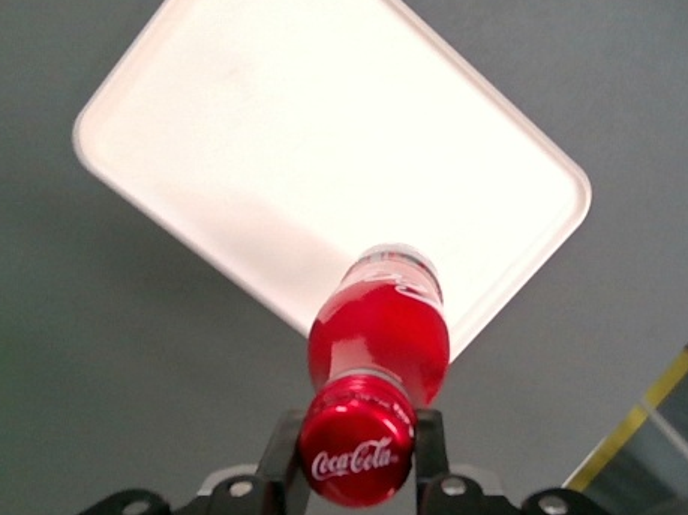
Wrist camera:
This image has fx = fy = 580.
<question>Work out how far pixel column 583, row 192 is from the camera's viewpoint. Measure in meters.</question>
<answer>Around 0.473 m.</answer>
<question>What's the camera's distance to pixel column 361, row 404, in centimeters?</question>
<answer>Around 13.8 cm.</answer>
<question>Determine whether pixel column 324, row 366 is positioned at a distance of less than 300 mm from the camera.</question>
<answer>Yep.</answer>
